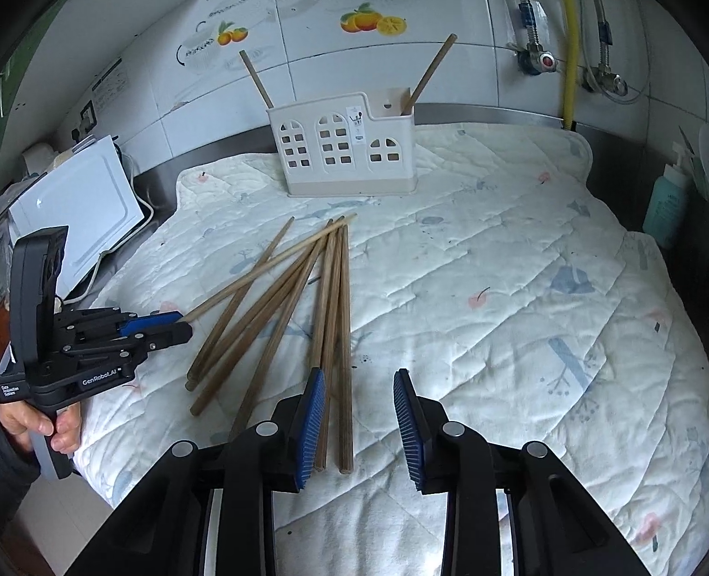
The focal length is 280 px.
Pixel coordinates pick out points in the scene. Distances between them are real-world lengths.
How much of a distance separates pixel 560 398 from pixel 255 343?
207 millimetres

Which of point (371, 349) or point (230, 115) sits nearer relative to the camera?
point (371, 349)

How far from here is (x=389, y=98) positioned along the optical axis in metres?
0.326

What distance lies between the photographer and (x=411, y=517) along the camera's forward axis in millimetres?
97

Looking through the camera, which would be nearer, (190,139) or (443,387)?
(443,387)

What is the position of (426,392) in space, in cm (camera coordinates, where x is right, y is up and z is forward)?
(4.1, -5.8, 14.9)

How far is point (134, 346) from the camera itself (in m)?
0.146

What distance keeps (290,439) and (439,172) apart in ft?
1.394

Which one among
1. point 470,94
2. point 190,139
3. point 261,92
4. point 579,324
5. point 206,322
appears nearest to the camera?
point 579,324

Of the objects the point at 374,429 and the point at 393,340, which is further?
the point at 393,340

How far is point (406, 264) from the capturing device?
0.241 metres

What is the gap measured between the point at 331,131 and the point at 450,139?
0.180 metres

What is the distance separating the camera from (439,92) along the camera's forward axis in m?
0.353

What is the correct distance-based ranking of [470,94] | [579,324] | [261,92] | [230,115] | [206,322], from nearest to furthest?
[579,324]
[206,322]
[261,92]
[470,94]
[230,115]

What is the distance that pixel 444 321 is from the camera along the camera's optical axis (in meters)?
0.186

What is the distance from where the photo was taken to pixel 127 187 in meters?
0.468

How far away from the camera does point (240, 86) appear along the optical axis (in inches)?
15.35

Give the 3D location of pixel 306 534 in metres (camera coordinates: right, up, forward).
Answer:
(-0.024, -0.116, 0.096)

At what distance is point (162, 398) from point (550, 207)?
0.457m

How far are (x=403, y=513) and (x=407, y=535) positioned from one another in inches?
0.48

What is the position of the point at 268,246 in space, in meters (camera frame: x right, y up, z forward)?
(-0.095, 0.047, 0.303)

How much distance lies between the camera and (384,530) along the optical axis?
0.308 feet

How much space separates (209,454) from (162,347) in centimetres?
15.5
